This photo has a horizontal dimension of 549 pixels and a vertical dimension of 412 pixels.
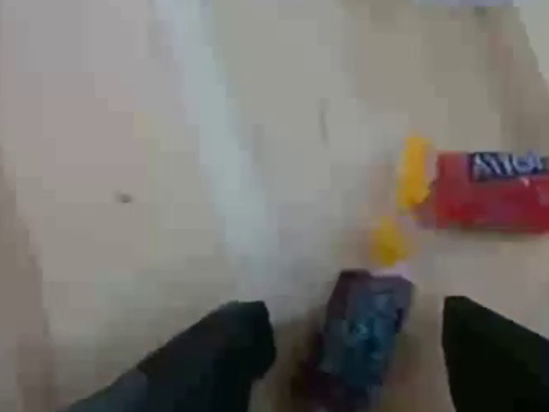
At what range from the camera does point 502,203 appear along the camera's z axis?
0.11m

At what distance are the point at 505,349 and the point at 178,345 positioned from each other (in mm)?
50

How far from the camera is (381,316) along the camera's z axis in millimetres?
103

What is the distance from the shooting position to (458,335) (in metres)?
0.09

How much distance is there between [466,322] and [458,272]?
0.03 m

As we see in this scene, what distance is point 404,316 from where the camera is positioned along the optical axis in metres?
0.11

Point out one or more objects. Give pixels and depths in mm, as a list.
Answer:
- dark purple wrapped sweet [355,329]: 101 mm

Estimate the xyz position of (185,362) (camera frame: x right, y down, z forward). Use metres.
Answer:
(-0.013, 0.022, 0.075)

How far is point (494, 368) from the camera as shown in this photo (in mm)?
80

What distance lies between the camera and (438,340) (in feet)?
0.37

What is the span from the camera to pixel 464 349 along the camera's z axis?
9.1 centimetres

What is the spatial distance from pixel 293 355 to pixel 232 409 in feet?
0.08

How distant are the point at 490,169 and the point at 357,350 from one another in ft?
0.16

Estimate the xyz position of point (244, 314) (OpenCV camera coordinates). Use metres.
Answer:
(-0.005, 0.020, 0.095)

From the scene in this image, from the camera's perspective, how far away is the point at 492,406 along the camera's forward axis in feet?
0.27
